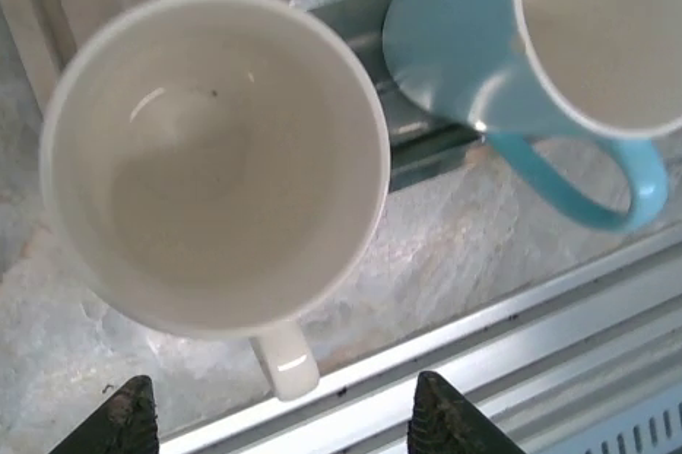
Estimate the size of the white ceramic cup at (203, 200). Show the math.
Actual size ≈ 8.0 cm
Opposite edges: (142, 324), (299, 10)
Size in the image = sqrt((299 - 142)^2 + (324 - 10)^2) = 351 px
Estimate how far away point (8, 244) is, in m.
0.219
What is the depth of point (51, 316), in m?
0.226
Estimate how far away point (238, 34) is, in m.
0.154
